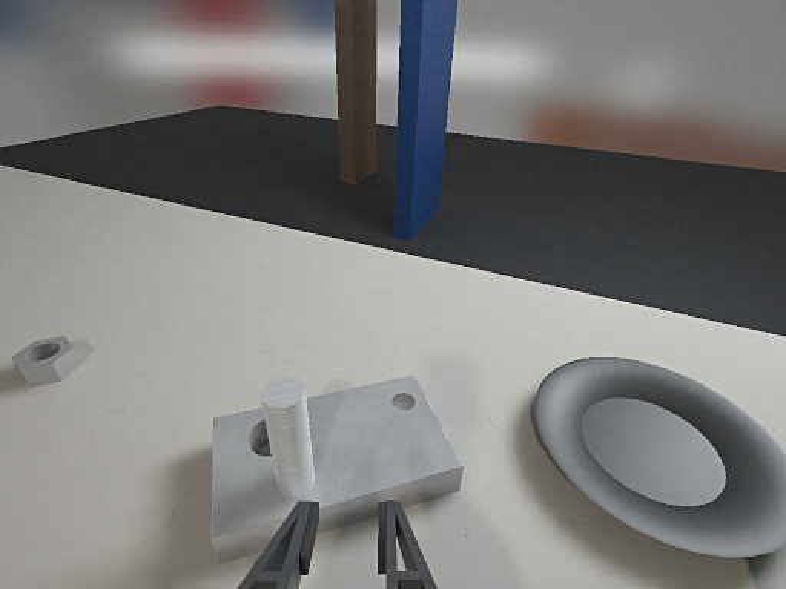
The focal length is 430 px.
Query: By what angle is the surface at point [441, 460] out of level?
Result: 0°
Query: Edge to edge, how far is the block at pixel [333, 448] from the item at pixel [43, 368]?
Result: 14 centimetres
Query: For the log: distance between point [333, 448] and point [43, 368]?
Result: 22 centimetres
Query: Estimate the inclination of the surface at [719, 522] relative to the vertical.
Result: 72°
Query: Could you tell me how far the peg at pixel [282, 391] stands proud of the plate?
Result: 6 centimetres
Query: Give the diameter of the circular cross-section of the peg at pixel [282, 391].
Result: 2 centimetres
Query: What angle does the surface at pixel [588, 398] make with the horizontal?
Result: 27°
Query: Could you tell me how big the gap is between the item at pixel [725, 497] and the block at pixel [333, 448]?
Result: 5 centimetres
